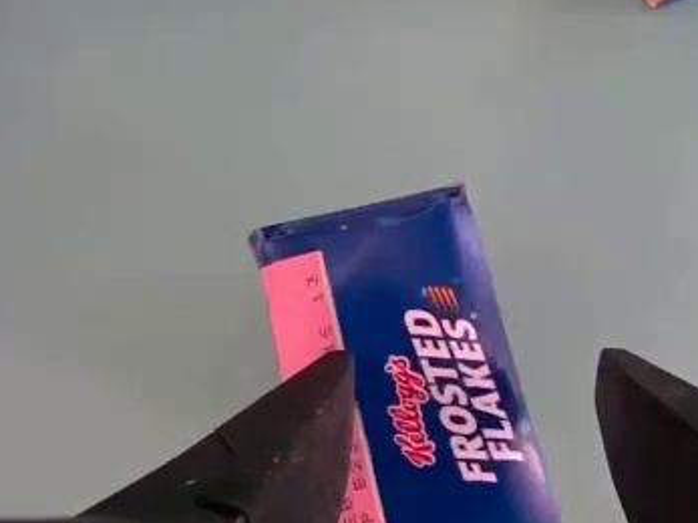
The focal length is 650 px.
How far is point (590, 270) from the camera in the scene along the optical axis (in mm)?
233

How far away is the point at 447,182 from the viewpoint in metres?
0.240

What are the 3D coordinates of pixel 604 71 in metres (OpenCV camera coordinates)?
(0.098, -0.073, 0.243)

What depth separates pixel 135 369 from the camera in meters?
0.235

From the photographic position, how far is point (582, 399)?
0.226 meters

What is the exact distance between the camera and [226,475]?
6.8cm

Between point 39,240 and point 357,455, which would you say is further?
point 39,240

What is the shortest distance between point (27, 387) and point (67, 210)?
0.203ft

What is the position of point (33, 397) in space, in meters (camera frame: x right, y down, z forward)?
(-0.106, 0.046, 0.235)

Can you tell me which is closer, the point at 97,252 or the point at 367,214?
the point at 367,214

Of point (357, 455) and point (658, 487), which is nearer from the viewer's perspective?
point (658, 487)

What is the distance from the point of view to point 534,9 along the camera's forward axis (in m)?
0.247

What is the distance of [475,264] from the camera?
0.113 m

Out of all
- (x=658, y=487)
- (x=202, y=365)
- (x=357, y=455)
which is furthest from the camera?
(x=202, y=365)

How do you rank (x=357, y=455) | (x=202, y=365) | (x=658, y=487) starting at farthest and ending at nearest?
1. (x=202, y=365)
2. (x=357, y=455)
3. (x=658, y=487)

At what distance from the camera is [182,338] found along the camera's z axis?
0.772ft

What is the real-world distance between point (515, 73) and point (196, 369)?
0.520 ft

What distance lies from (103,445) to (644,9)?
0.255 meters

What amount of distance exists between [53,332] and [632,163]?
0.708 ft

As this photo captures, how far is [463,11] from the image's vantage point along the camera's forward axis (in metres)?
0.248

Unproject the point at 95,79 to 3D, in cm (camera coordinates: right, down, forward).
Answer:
(-9.0, -6.5, 24.9)

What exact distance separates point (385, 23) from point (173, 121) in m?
0.086

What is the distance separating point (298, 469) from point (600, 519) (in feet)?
0.606
